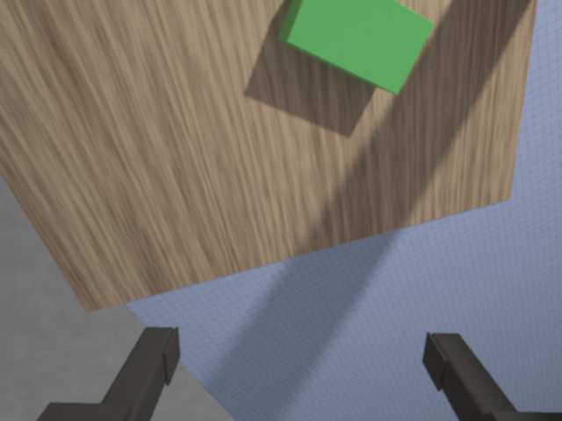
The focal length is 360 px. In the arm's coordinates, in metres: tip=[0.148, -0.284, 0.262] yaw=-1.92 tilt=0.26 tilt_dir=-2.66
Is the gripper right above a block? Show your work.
Block: pixel (358, 37)
Going straight down, the gripper lands at: (248, 167)
Offset right in the image ≈ 0.072 m
Offset up in the image ≈ 0.101 m
Image right, in the arm's axes = (cos(yaw), sin(yaw)) = (cos(-1.92), sin(-1.92)) = (-0.342, -0.940)
Image up, in the arm's axes = (-sin(yaw), cos(yaw)) = (0.940, -0.342)
Move = offset right * image right + offset up * image up = 0.072 * (-0.342, -0.940) + 0.101 * (0.940, -0.342) = (0.070, -0.102) m
Goal = tip + move = (0.148, -0.284) + (0.070, -0.102) = (0.218, -0.386) m
Distance to move = sqrt(0.070^2 + (-0.102)^2) = 0.124 m
Lined up (within 0.02 m)? 0.124 >= 0.02, so no
